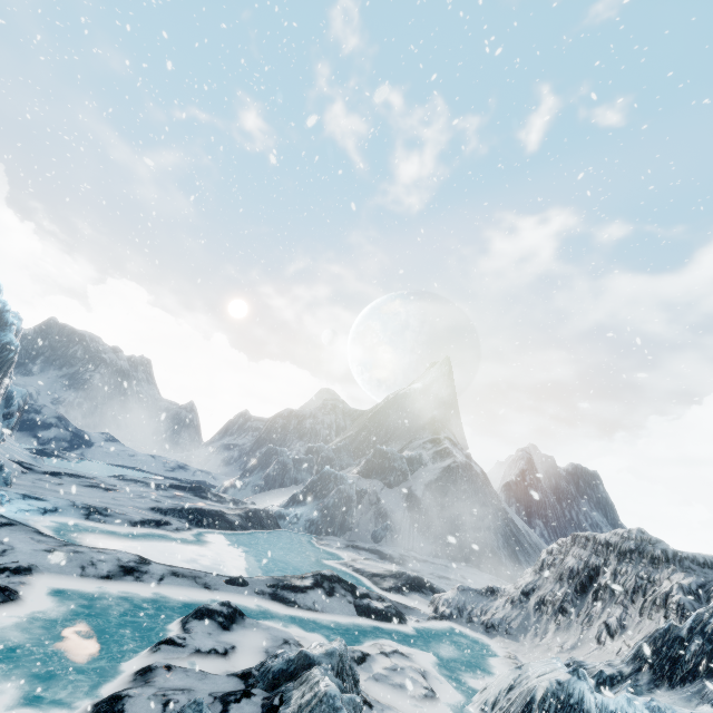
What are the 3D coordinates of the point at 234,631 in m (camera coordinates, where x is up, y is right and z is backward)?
(-6.89, -3.06, -8.95)

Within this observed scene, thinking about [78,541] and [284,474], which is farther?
[284,474]

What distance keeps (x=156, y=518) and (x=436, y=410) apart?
47374mm

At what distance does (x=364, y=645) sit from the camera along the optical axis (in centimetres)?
1034

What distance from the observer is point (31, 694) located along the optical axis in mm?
5730

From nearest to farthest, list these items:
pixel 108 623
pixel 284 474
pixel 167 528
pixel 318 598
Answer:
pixel 108 623 < pixel 318 598 < pixel 167 528 < pixel 284 474

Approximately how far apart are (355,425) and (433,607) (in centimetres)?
4907

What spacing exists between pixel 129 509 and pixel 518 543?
3570 cm

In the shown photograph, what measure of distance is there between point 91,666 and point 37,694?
3.77 feet

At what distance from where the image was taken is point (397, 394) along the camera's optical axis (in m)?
66.6

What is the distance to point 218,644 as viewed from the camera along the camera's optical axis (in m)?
8.00

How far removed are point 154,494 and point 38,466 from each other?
852 centimetres

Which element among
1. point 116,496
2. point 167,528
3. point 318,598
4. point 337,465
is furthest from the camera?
point 337,465

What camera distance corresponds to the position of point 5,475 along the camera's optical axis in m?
18.3

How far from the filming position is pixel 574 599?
1420cm

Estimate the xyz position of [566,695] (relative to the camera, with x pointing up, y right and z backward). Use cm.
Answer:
(-675, 418, -710)

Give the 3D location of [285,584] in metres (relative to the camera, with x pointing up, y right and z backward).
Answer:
(-8.16, -2.53, -12.77)

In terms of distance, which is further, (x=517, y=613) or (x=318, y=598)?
(x=517, y=613)

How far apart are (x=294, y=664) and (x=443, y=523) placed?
33215 mm

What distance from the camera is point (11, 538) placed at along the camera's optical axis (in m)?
10.7

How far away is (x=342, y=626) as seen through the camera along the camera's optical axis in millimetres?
11641

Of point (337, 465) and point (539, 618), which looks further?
point (337, 465)

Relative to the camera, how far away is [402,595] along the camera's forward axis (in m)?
17.1
